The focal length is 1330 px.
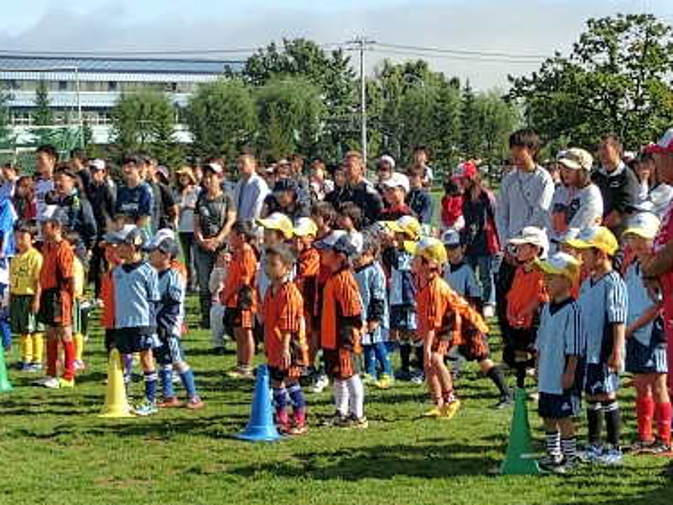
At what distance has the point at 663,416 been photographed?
33.1 ft

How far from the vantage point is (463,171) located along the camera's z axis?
16.4 meters

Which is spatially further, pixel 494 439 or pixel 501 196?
pixel 501 196

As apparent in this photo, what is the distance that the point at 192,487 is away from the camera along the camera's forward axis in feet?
30.7

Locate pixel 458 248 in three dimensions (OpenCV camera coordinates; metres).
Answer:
(1.21, -0.04, 13.18)

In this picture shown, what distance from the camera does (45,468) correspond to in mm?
10208

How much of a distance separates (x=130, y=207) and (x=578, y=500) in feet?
30.7

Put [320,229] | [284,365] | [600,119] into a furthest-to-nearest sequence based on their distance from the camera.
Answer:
[600,119] > [320,229] > [284,365]

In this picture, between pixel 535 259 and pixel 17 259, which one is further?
pixel 17 259

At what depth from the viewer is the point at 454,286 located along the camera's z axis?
13.2 m

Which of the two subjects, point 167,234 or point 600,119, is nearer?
point 167,234

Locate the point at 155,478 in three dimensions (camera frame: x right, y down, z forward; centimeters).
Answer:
(-132, 165, 972)

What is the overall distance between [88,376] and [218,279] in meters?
2.30

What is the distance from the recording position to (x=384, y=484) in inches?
364

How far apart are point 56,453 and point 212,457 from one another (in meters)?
1.34

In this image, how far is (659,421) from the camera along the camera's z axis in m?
10.1

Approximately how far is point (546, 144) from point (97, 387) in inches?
1316

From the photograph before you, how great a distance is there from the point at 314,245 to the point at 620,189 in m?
2.90

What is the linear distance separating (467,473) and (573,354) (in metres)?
1.15

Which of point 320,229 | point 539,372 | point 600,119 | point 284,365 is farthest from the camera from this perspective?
point 600,119

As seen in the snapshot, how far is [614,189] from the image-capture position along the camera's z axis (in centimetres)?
1169

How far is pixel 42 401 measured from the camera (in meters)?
13.3

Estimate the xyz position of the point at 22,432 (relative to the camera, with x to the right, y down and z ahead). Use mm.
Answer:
(-2749, 1572, 11721)
